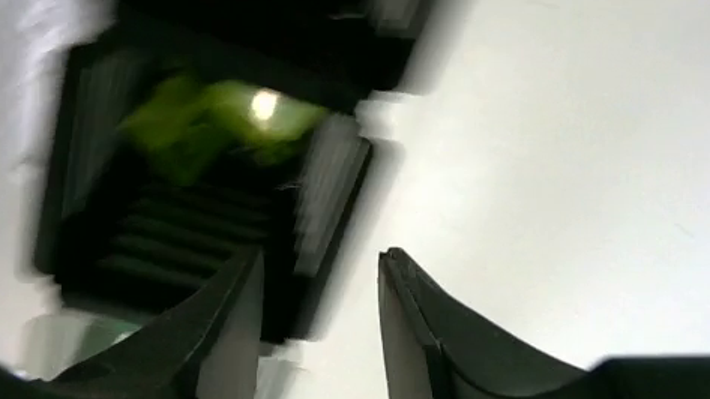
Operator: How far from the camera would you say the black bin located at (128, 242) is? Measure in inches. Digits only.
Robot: 7.8
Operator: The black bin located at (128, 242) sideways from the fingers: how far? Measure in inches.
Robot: 2.6 left
